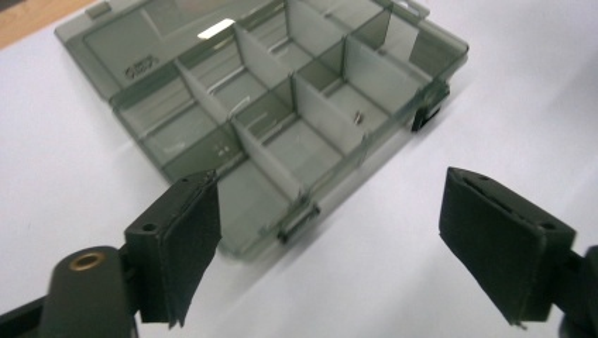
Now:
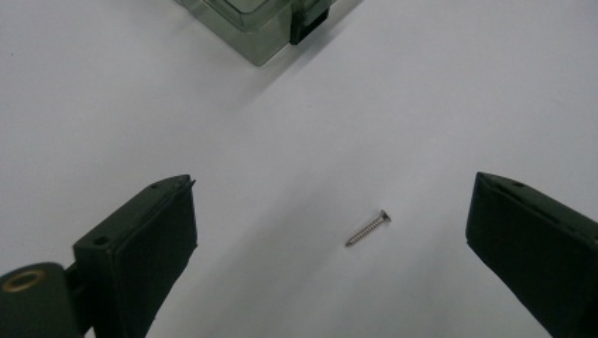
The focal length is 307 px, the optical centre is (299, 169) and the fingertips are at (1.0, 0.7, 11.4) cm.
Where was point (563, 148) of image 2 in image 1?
out of view
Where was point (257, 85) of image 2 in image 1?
[242, 283]
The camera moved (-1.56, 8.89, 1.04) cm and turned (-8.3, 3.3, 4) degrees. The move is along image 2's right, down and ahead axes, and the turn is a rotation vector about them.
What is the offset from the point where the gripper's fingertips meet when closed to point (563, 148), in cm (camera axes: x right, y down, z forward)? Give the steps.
In image 1: out of view, so can't triangulate
Depth ≈ 15.7 cm
Right of the camera ≈ 13.7 cm
Down from the camera ≈ -1.1 cm
Offset = (right, down, depth) − fingertips = (13.7, -1.1, 15.7) − (1.0, 0.7, 11.4) = (12.7, -1.8, 4.3) cm
Between the fingers? no
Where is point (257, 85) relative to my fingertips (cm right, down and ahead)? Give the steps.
In image 1: (242, 283)
Lens distortion: small
With the camera's turn undone = (242, 283) rotated by (8.3, -3.3, -4) degrees = (233, 240)
Shift in y = 240 − 85 = 155 px
Pixels from centre = 240 − 169 = 71 px
Depth = (focal length × move down − pixels from centre × move ahead) ÷ shift = (307 × 8.89 − 71 × 1.04) ÷ 155 = (2729.23 − 73.84) ÷ 155 = 2655.39 ÷ 155 = 17.1 cm
Right of the camera = (x − centre x) × depth ÷ focal length = (257 − 299) × 17.1 ÷ 307 = -2.3 cm
Down from the camera = (y − centre y) × depth ÷ focal length = (85 − 169) × 17.1 ÷ 307 = -4.7 cm
Offset = (right, down, depth) − fingertips = (-2.3, -4.7, 17.1) − (1.0, 0.7, 11.4) = (-3.3, -5.4, 5.7) cm
Between the fingers? no
